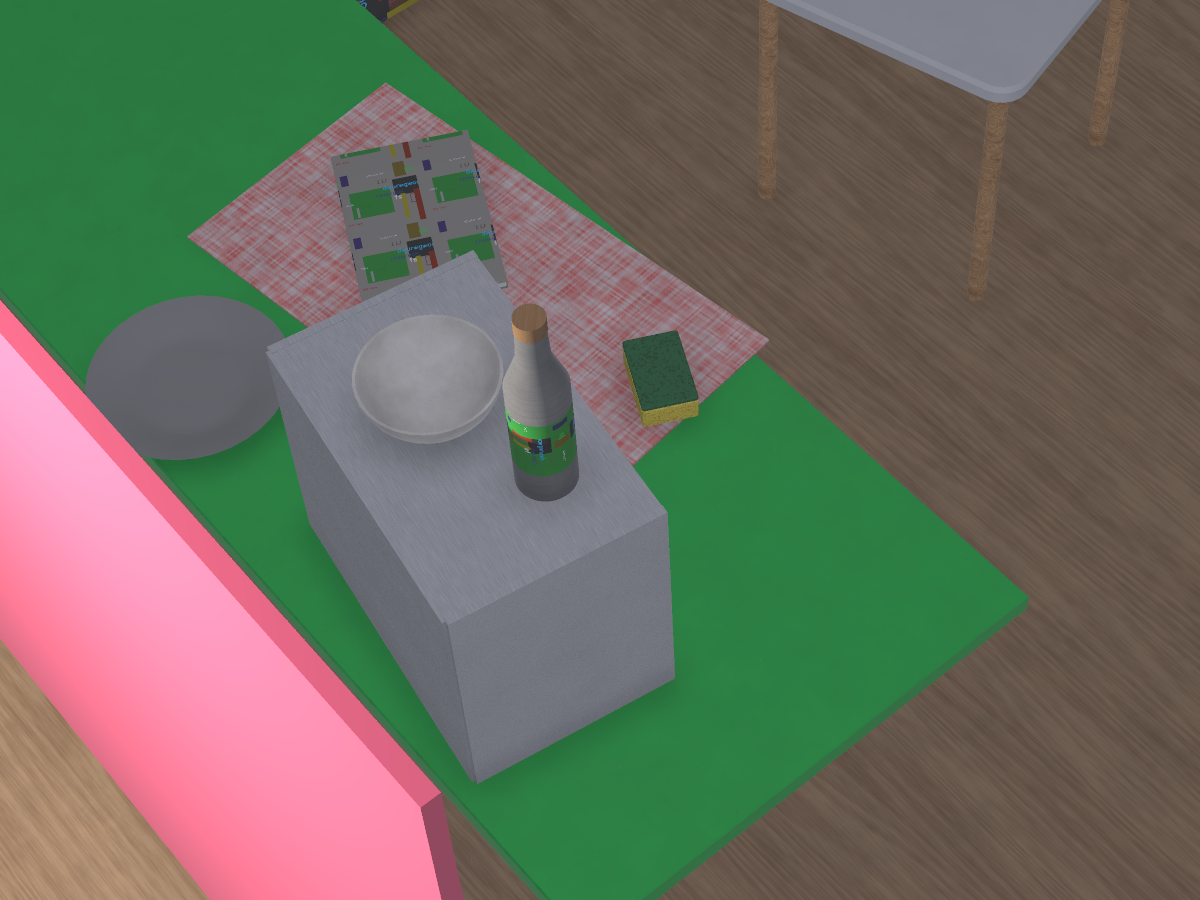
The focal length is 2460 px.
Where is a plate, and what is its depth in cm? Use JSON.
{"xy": [186, 377], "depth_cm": 272.8}
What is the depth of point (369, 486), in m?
2.268
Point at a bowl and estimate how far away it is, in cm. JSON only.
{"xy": [428, 378], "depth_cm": 233.3}
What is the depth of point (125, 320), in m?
2.756
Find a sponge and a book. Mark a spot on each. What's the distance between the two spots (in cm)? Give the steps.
Sponge: pixel (660, 378), depth: about 265.3 cm
Book: pixel (414, 210), depth: about 284.3 cm
Difference in the image plane: about 34.4 cm
Depth difference = 284.3 - 265.3 = 19.0 cm
Total distance = sqrt(difference in the image plane^2 + depth difference^2) = sqrt(34.4^2 + 19.0^2) = 39.3 cm
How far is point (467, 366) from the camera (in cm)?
232.7
